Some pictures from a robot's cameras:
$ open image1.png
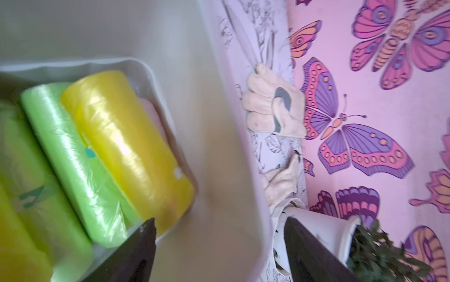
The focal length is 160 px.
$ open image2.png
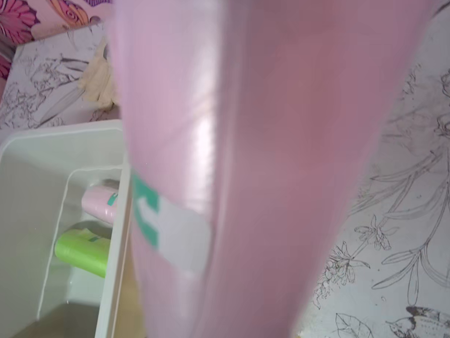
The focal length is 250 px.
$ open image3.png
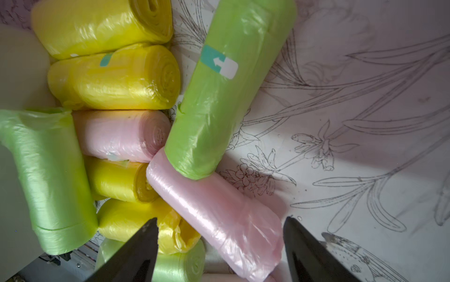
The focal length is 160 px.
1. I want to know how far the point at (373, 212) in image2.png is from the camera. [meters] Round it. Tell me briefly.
Around 0.32 m.
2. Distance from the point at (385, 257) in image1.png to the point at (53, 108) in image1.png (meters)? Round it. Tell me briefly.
Close to 0.45 m.
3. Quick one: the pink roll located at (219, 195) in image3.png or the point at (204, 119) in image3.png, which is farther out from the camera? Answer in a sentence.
The pink roll located at (219, 195) in image3.png is the more distant one.
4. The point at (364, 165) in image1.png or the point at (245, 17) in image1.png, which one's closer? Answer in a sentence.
That would be the point at (245, 17) in image1.png.
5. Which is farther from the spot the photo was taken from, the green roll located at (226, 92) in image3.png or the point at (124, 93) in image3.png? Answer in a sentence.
The point at (124, 93) in image3.png is the more distant one.
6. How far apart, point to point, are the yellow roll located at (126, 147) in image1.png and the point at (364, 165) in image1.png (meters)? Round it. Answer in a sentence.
It's about 0.51 m.
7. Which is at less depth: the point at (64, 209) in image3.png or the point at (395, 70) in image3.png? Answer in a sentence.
The point at (395, 70) in image3.png is closer to the camera.
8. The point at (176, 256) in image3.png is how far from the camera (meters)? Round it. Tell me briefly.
Depth: 0.17 m.
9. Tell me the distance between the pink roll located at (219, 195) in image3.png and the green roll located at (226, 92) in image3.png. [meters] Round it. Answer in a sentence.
The distance is about 0.08 m.
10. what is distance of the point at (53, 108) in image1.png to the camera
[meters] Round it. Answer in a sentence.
That's 0.12 m.
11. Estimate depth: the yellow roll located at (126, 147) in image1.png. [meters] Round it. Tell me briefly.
Roughly 0.12 m.
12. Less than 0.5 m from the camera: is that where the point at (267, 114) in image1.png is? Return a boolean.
True
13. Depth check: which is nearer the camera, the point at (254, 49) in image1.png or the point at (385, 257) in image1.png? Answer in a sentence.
The point at (385, 257) in image1.png sits closer.
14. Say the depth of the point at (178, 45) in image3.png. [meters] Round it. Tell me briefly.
Approximately 0.16 m.
